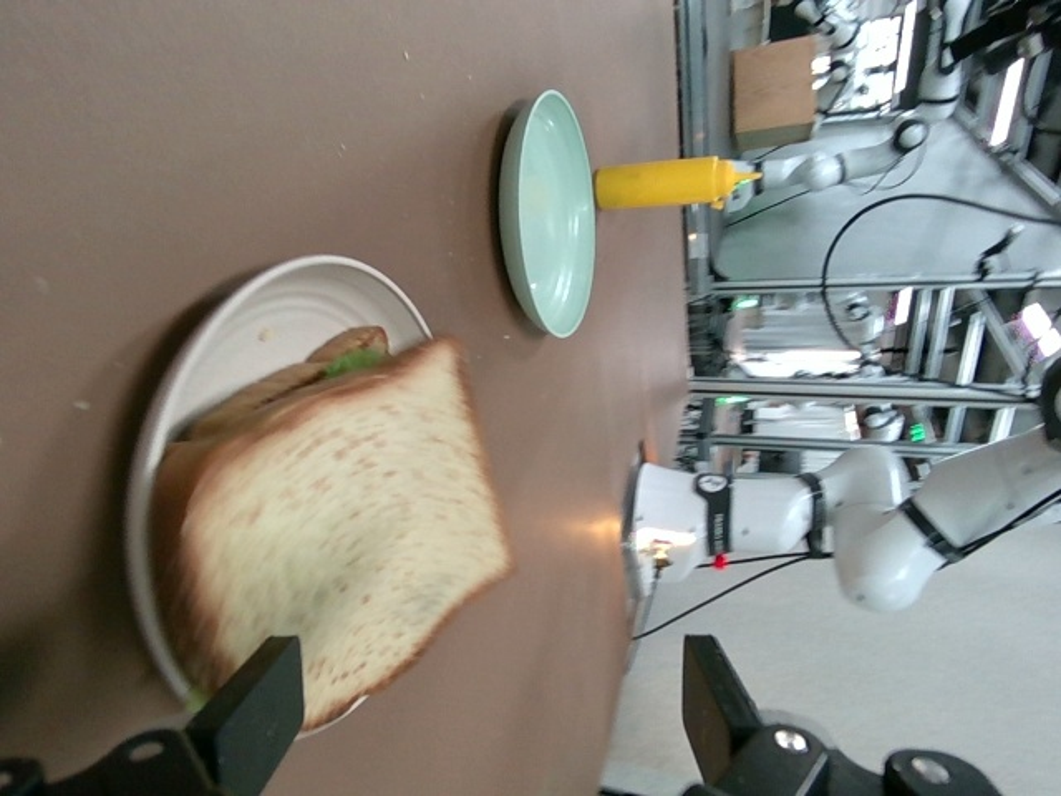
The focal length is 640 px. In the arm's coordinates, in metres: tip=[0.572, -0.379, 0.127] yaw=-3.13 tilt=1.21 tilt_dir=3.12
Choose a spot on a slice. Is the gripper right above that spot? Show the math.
Slice: at (334, 523)
Where the gripper would land: (206, 597)
Offset right in the picture ≈ 0.042 m
Offset up in the picture ≈ 0.014 m
Picture right, in the arm's axes = (cos(yaw), sin(yaw)) = (cos(-3.13), sin(-3.13)) = (-1.000, -0.012)
Picture up, in the arm's axes = (-sin(yaw), cos(yaw)) = (0.012, -1.000)
Move = offset right × picture right + offset up × picture up = 0.042 × (-1.000, -0.012) + 0.014 × (0.012, -1.000) = (-0.042, -0.015) m
Goal = tip + move = (0.572, -0.379) + (-0.042, -0.015) = (0.530, -0.394) m
Length of the move = √((-0.042)² + (-0.015)²) = 0.045 m
Lined up (within 0.02 m)? 0.045 ≥ 0.02, so no
